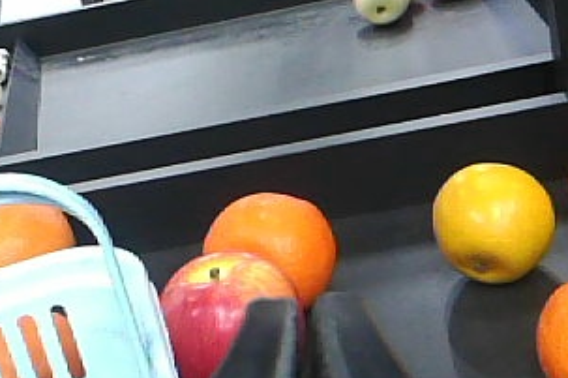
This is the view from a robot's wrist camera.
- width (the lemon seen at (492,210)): 8.0 centimeters
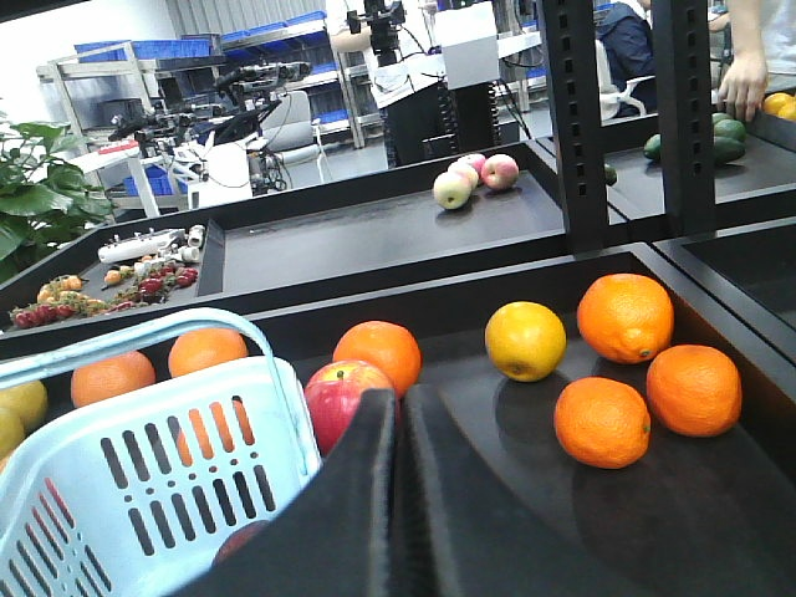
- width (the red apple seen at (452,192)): 8.0 centimeters
